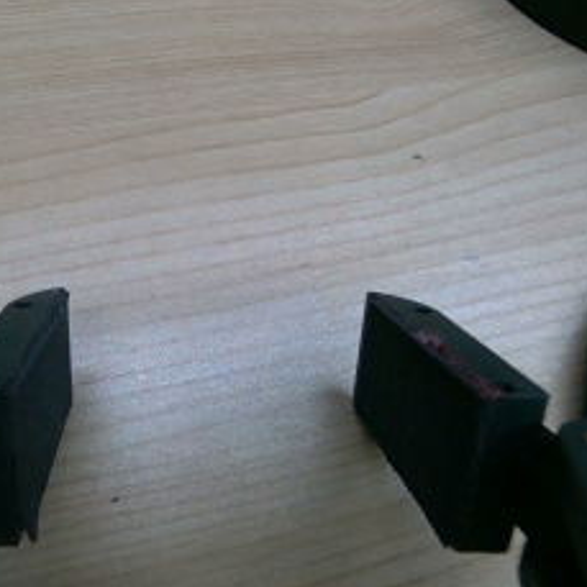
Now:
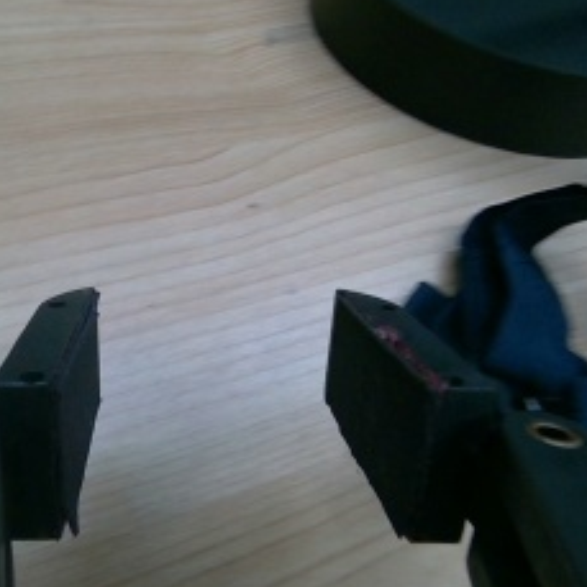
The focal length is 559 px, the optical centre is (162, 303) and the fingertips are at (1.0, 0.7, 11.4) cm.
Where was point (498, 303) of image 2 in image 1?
out of view
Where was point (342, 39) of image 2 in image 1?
out of view
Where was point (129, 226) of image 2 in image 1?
[273, 174]
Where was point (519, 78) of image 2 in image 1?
out of view
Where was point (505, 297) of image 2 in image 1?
out of view
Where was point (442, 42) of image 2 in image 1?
out of view
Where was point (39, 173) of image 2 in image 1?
[168, 111]
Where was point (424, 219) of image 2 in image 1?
out of view
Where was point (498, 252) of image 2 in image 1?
out of view
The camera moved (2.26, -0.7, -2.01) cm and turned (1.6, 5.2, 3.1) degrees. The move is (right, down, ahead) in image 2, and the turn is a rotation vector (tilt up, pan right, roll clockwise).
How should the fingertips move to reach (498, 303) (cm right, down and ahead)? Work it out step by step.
In image 1: out of view, so can't triangulate
Depth by eye ≈ 13.6 cm
Right of the camera = (x - centre x) * depth / focal length = (498 - 162) * 13.6 / 559 = 8.2 cm
Down from the camera = (y - centre y) * depth / focal length = (303 - 303) * 13.6 / 559 = 0.0 cm
From the fingertips = (right, down, depth) - fingertips = (8.2, 0.0, 13.6) - (1.0, 0.7, 11.4) = (7.2, -0.7, 2.2) cm
Between the fingers? no
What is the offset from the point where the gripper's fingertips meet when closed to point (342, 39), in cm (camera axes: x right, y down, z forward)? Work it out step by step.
In image 1: out of view, so can't triangulate
Depth by eye ≈ 20.0 cm
Right of the camera = (x - centre x) * depth / focal length = (342 - 162) * 20.0 / 559 = 6.4 cm
Down from the camera = (y - centre y) * depth / focal length = (39 - 303) * 20.0 / 559 = -9.4 cm
From the fingertips = (right, down, depth) - fingertips = (6.4, -9.4, 20.0) - (1.0, 0.7, 11.4) = (5.4, -10.1, 8.6) cm
Between the fingers? no
